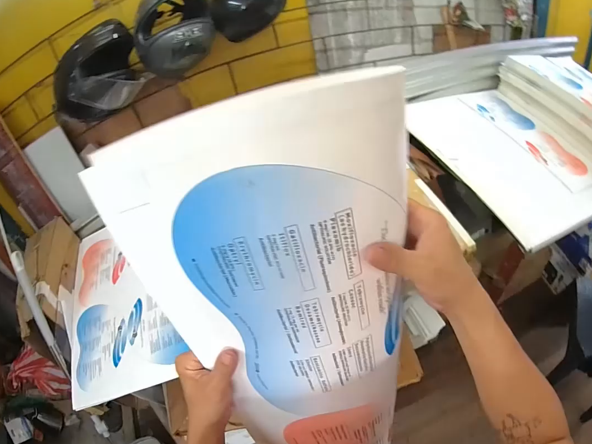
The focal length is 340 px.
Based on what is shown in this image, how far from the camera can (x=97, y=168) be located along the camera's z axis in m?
0.223

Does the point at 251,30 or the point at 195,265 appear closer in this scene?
the point at 195,265

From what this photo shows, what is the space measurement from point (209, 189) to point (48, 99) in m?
1.285

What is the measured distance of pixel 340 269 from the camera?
26.6cm

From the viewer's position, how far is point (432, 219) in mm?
291

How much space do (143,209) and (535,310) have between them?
1424mm

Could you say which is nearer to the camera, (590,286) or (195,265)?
(195,265)

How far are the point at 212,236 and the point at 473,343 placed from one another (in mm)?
260

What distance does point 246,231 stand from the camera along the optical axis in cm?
24.7

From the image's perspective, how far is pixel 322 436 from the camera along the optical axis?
1.293 feet

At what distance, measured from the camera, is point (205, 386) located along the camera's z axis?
323 mm

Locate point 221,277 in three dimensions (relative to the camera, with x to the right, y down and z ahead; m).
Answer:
(-0.061, 0.043, 0.269)

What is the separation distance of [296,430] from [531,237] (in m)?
0.841

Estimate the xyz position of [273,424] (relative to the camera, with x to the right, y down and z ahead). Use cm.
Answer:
(-3.4, 25.9, 38.4)

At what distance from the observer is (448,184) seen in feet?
4.175

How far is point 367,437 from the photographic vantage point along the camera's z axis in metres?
0.428

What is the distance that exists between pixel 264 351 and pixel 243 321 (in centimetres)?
4.4

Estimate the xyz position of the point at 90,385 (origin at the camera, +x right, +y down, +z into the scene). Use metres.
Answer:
(-0.609, 0.437, 0.767)

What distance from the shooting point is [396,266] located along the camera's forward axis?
0.883ft

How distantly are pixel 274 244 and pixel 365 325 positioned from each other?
128 mm
